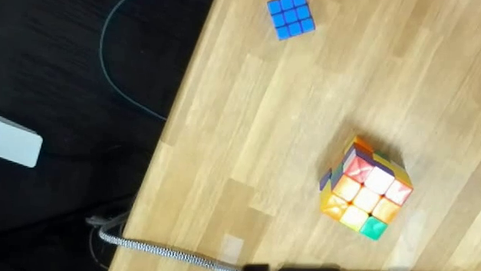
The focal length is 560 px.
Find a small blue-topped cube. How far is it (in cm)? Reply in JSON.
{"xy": [291, 15], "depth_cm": 42.4}
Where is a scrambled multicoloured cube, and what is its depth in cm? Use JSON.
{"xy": [367, 186], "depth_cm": 44.1}
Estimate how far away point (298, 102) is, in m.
0.48
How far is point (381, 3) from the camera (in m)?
0.45
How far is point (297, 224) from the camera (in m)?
0.52
